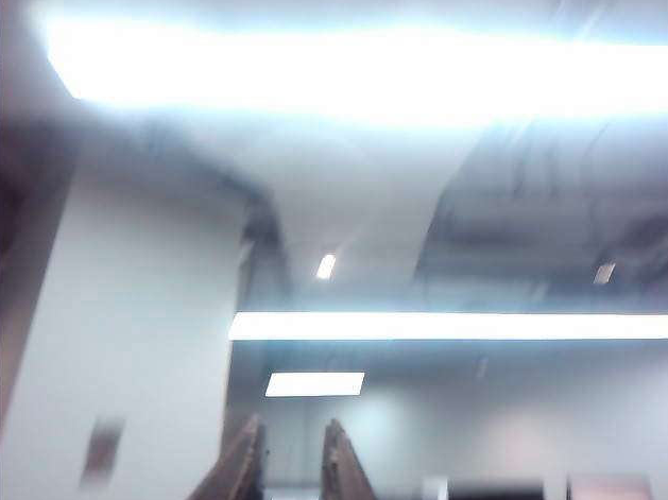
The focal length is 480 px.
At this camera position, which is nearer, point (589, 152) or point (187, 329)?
point (187, 329)

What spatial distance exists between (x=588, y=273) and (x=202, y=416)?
231.9 centimetres

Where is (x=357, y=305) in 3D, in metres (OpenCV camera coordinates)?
(0.146, 0.344, 2.997)

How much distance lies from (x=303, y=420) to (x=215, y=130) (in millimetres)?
2252

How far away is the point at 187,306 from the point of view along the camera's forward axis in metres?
1.620

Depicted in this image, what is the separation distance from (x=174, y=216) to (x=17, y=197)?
52.5 cm

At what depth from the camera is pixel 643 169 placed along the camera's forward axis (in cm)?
200.6

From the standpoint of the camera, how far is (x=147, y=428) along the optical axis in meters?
1.374

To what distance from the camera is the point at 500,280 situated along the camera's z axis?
2.838m

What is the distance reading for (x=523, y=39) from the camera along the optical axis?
49.35 inches

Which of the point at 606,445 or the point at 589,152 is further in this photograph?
the point at 606,445

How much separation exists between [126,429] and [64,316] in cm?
34.6

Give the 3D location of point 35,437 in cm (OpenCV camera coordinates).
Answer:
(-68.7, 43.3, 112.6)

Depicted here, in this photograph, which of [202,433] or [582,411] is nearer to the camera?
[202,433]

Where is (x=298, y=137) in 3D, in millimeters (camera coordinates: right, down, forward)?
(-125, -403, 1728)

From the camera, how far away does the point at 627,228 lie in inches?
95.03

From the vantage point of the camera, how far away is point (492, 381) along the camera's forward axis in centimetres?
318.4

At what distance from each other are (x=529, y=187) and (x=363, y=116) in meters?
0.880

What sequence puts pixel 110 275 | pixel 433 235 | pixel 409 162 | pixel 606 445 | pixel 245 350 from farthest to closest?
1. pixel 245 350
2. pixel 606 445
3. pixel 433 235
4. pixel 409 162
5. pixel 110 275

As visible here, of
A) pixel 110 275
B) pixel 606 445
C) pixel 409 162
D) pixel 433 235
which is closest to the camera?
pixel 110 275

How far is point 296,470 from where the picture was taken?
303.5 centimetres

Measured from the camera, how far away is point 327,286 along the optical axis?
276.8 cm

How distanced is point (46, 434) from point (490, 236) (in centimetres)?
200.0
